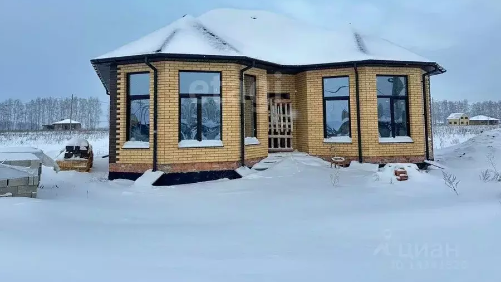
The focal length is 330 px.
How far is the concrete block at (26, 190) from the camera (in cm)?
618.8
